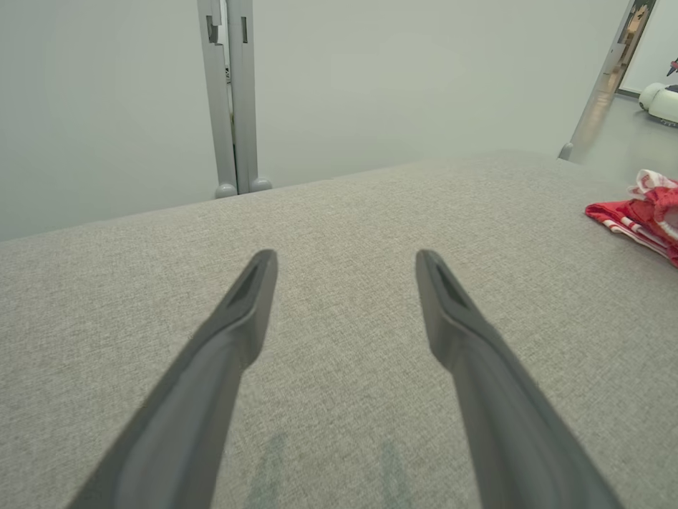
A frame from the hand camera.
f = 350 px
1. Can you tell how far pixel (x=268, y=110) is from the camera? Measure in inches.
22.9 in
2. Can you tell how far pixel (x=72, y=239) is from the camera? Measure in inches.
10.1 in
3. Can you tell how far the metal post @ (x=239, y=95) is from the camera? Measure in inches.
21.6 in
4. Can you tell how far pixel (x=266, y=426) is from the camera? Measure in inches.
6.0 in
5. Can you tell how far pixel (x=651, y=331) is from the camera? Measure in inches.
9.0 in
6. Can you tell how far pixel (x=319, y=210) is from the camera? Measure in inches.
12.5 in
